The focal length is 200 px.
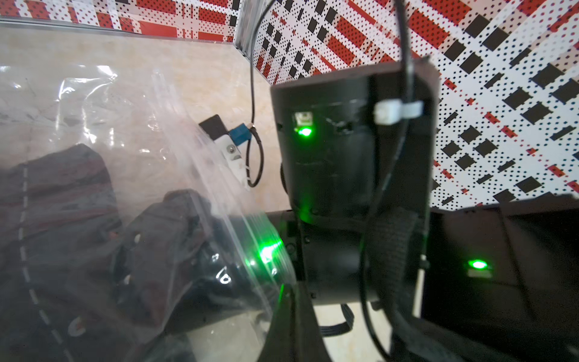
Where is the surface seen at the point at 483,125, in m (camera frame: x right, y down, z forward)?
(0.311, -0.081, 0.330)

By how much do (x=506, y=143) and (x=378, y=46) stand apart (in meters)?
0.261

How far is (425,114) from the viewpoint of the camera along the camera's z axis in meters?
0.061

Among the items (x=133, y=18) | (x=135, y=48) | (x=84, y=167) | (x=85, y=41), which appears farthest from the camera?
(x=133, y=18)

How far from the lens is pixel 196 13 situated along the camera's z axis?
0.444 meters

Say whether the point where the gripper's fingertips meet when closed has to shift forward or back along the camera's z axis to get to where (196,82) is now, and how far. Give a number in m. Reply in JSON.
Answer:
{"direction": "forward", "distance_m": 0.266}

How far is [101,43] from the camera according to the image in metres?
0.312

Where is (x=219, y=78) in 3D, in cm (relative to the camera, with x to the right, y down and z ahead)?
(-14.2, -18.4, 39.8)

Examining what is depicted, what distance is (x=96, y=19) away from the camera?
352 mm

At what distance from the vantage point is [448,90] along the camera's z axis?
341 millimetres

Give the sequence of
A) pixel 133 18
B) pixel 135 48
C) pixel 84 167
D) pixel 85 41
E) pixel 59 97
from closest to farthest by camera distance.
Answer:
pixel 84 167, pixel 59 97, pixel 85 41, pixel 135 48, pixel 133 18

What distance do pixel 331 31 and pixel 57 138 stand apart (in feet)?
1.510

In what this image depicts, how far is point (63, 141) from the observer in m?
0.208

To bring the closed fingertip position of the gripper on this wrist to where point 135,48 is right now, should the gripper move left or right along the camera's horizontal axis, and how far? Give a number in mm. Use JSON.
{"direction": "left", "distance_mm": 263}

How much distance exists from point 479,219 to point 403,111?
0.245 ft

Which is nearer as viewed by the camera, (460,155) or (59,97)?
(59,97)

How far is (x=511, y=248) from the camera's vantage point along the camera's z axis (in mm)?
79

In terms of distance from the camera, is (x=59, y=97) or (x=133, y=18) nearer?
(x=59, y=97)

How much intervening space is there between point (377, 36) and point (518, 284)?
1.394 feet

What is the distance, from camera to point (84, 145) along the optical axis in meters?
0.197

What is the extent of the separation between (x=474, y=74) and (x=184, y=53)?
50.4 cm

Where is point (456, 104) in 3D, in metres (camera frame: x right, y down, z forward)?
(0.276, -0.117, 0.341)

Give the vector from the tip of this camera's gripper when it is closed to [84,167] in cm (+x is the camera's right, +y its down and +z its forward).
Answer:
(-18.1, -6.0, 8.1)

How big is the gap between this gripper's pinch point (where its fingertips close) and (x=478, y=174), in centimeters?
42.2

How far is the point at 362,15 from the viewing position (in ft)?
1.246

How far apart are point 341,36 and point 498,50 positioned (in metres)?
0.253

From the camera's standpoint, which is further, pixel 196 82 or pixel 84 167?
pixel 196 82
